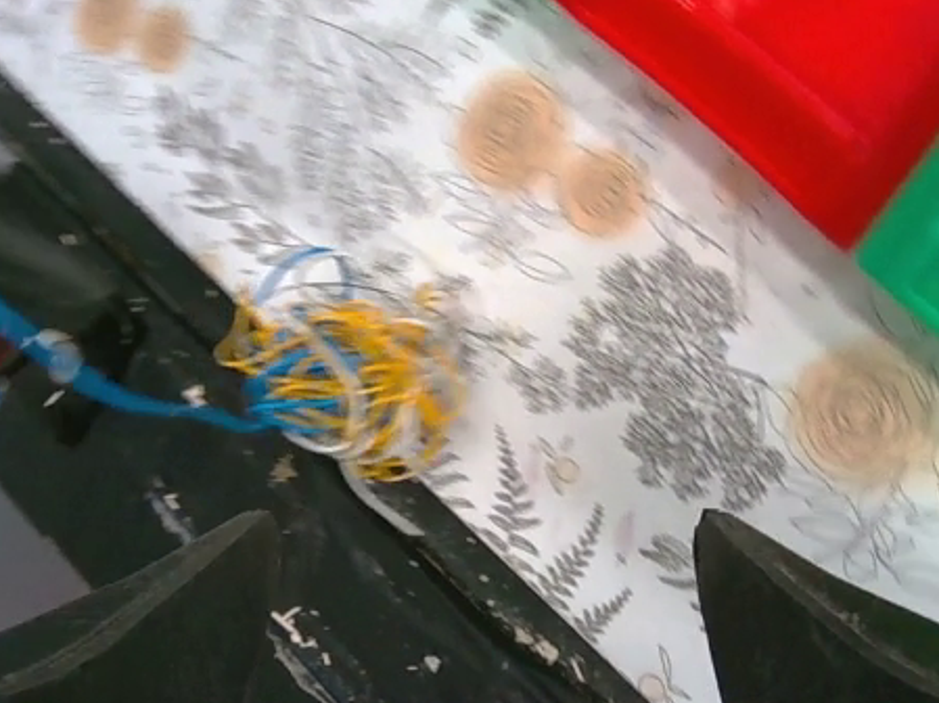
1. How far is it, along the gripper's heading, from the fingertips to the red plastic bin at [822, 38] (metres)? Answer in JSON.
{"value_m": 0.156}
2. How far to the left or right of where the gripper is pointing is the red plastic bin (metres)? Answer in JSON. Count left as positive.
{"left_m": -0.096}
